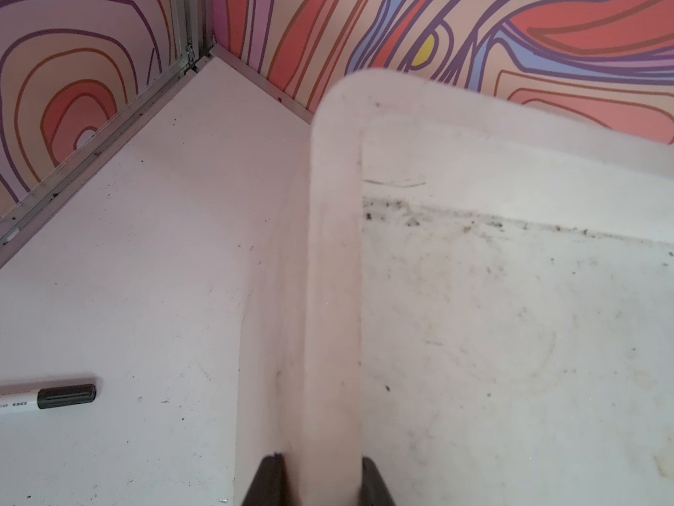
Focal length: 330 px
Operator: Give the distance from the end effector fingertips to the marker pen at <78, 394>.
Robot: Roughly 0.270 m.
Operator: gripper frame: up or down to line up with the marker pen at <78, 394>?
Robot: Down.
